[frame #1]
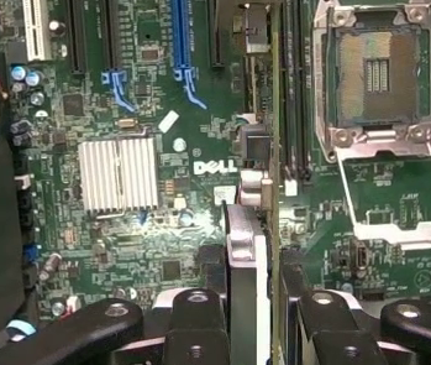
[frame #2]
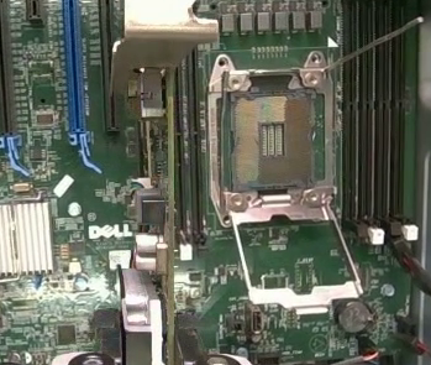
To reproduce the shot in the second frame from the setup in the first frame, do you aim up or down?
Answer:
Up
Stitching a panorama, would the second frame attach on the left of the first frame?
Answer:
No
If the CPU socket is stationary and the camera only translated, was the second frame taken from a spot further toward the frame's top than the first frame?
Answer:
Yes
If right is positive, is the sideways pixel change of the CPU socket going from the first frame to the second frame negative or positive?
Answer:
Negative
